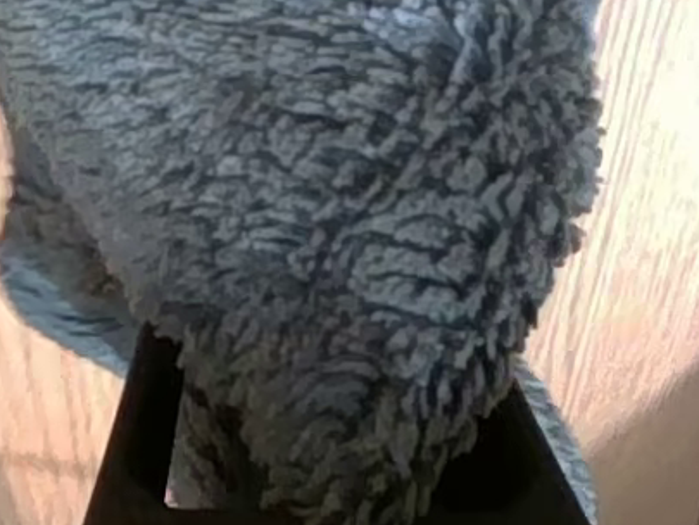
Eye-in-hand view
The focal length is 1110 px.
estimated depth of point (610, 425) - 495 mm
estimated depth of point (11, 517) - 366 mm
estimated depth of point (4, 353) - 306 mm
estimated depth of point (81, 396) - 335 mm
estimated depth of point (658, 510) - 590 mm
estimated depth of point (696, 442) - 544 mm
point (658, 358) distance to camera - 468 mm
